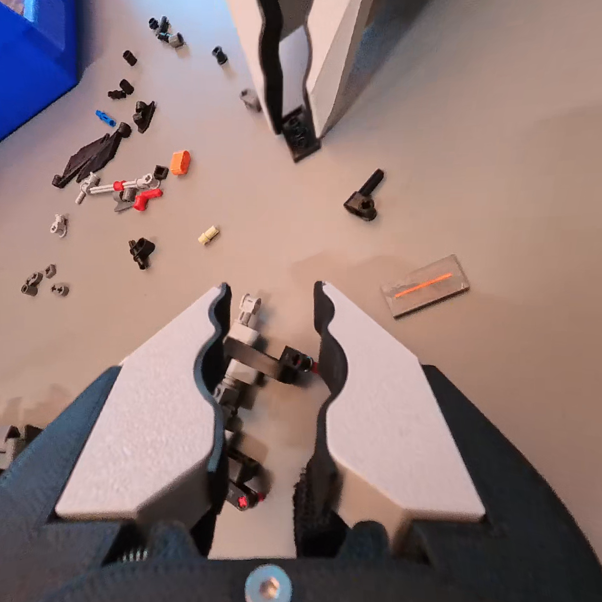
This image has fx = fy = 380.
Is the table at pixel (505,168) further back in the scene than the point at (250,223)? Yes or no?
No
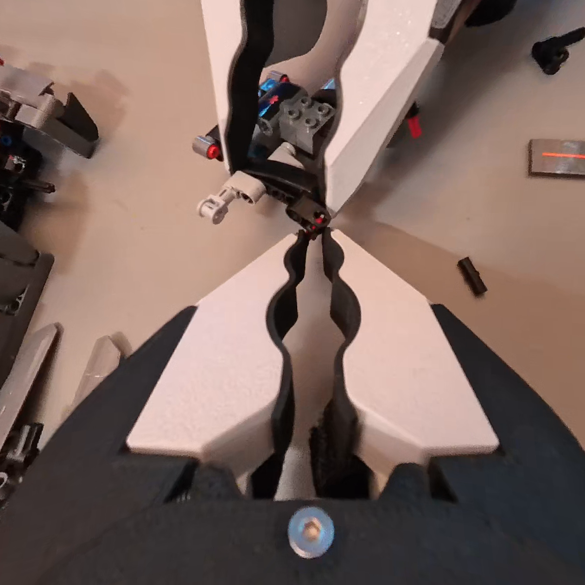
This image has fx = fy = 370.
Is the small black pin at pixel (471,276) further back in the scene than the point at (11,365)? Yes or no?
No
